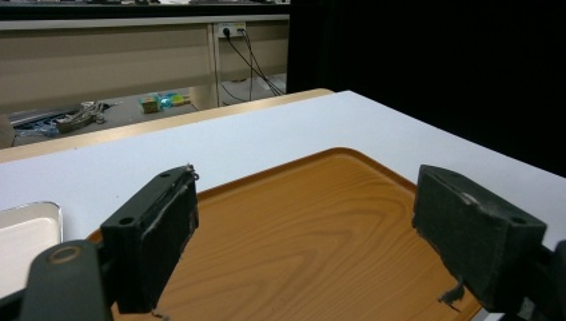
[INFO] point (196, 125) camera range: 54.6cm.
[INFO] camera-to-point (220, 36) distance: 164.5cm.
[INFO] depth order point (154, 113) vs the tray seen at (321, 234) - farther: Point (154, 113).
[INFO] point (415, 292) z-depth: 26.3cm.
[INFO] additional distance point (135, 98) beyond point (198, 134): 202.7cm.
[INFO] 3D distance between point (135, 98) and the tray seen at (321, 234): 267.0cm.
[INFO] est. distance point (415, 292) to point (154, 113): 239.9cm.
